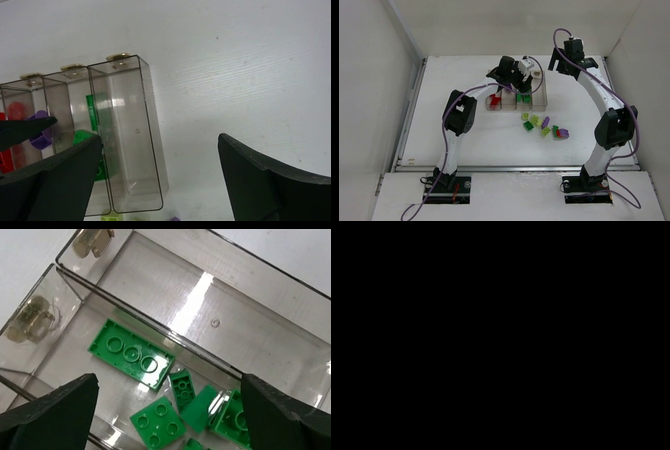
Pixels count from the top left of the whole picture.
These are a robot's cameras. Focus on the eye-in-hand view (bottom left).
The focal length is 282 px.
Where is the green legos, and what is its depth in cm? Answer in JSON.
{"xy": [162, 420], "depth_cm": 20.9}
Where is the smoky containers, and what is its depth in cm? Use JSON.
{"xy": [269, 338], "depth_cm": 24.4}
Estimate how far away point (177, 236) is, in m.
0.23
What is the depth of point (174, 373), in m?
0.23
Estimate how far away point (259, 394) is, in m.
0.12
